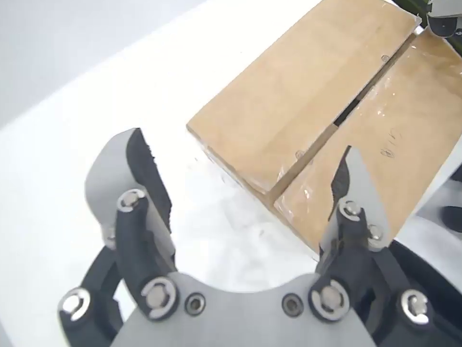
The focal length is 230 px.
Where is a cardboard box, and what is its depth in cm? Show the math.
Pixel: (280, 128)
Edge pixels: (270, 47), (425, 187)
Span in the image = √((425 − 270)² + (187 − 47)²) = 209 px
Real span ≈ 24.0 cm
Depth = focal length × real span ÷ span in the image = 230 × 24.0 ÷ 209 = 26.4 cm
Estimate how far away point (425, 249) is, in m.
0.683
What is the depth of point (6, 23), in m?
1.195
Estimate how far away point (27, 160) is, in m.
0.399
